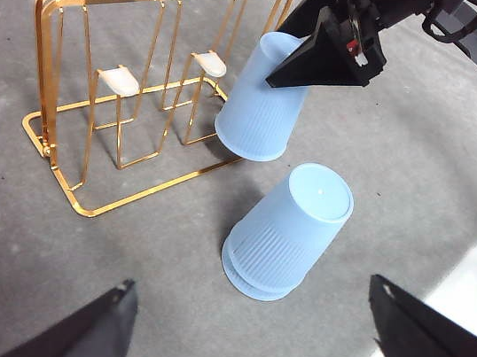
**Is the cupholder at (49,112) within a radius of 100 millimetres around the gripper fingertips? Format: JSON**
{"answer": false}

